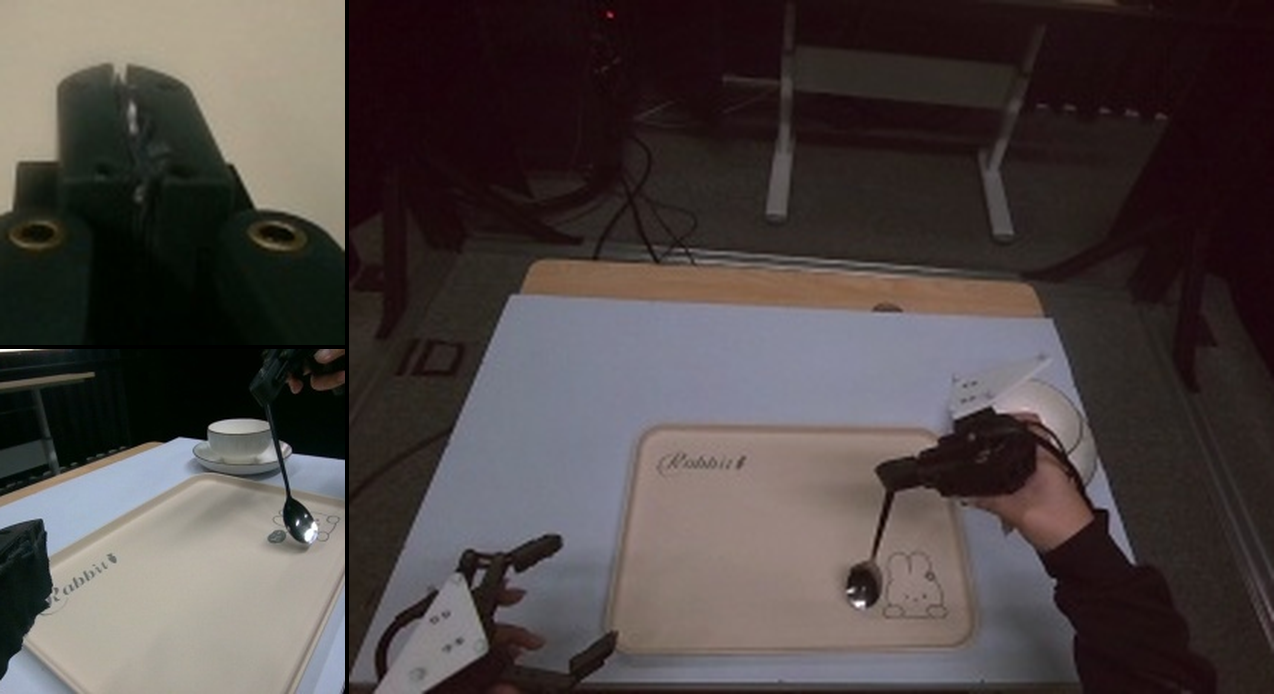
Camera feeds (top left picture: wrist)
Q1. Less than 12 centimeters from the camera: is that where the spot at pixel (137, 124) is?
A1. Yes

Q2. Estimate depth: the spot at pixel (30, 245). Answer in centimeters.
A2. Approx. 7.3 centimeters

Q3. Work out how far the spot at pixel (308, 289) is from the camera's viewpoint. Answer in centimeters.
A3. Approx. 7.0 centimeters

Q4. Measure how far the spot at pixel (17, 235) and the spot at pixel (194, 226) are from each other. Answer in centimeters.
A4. Approx. 2.1 centimeters

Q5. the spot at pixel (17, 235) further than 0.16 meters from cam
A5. No

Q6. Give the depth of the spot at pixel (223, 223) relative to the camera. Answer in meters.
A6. Approx. 0.083 meters

